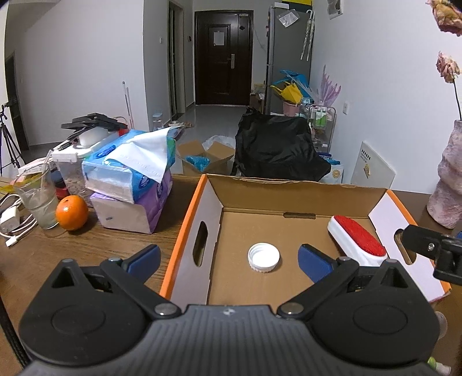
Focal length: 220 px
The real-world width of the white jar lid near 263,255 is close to 1.6in.
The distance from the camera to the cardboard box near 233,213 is 14.0in.
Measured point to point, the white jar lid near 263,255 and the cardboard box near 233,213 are 4.2in apart.
